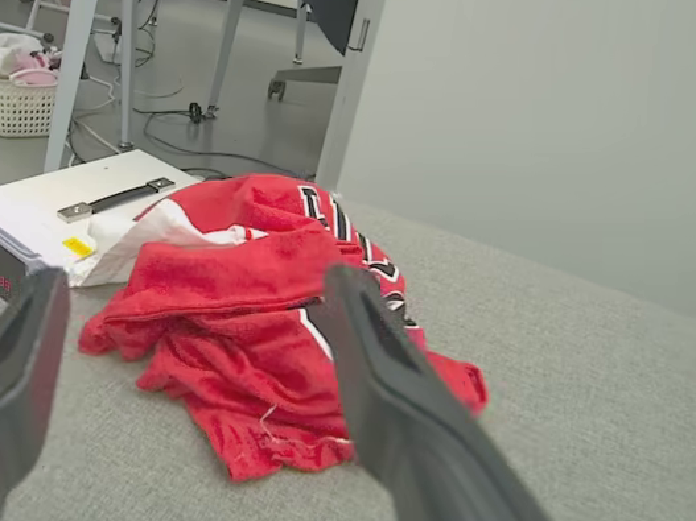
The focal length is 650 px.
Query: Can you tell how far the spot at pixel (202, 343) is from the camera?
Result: 297 millimetres
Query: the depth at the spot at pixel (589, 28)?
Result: 673 millimetres
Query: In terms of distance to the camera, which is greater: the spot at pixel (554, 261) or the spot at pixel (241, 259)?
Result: the spot at pixel (554, 261)
